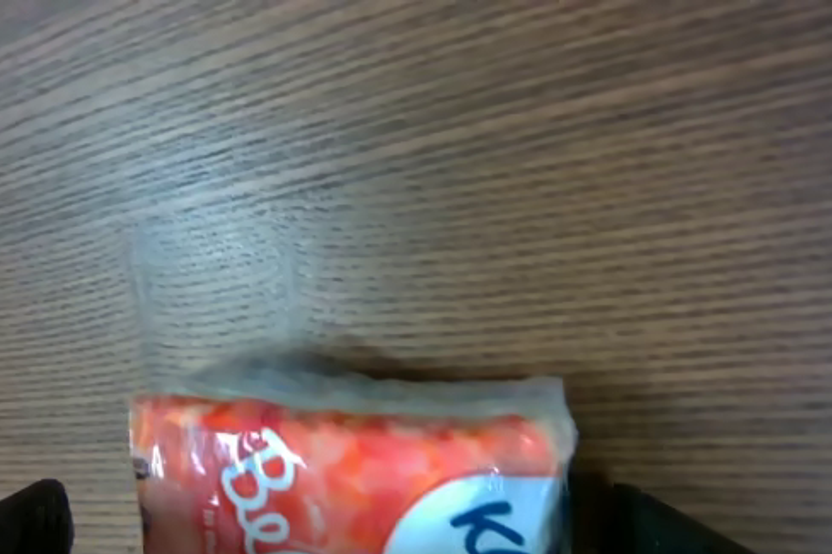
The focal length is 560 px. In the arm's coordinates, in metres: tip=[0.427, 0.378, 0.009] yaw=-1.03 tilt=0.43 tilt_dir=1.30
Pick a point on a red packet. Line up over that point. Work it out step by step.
Red packet: pixel (306, 461)
Where the gripper would land: (334, 508)
Offset right in the image ~ 0.000 m
Offset up in the image ~ 0.014 m
Image right, in the arm's axes = (cos(yaw), sin(yaw)) = (cos(-1.03), sin(-1.03)) = (0.515, -0.857)
Image up, in the arm's axes = (-sin(yaw), cos(yaw)) = (0.857, 0.515)
Move = offset right * image right + offset up * image up = 0.000 * (0.515, -0.857) + 0.014 * (0.857, 0.515) = (0.012, 0.007) m
Goal = tip + move = (0.427, 0.378) + (0.012, 0.007) = (0.439, 0.385) m
Distance to move = sqrt(0.012**2 + 0.007**2) = 0.014 m
Already lined up (within 0.02 m)? 0.014 < 0.02, so yes
